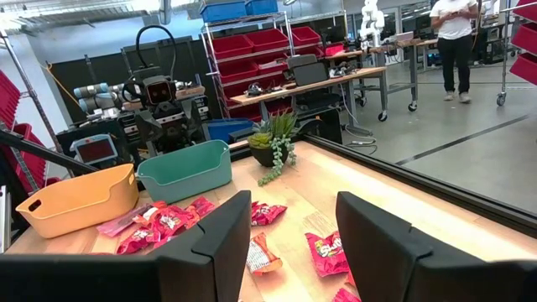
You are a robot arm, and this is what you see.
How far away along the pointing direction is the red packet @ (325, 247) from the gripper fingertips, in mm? 177
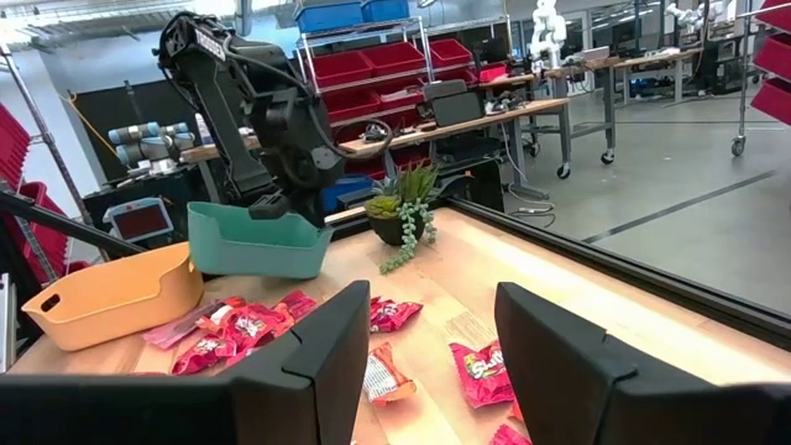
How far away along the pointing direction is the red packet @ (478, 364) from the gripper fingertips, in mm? 179
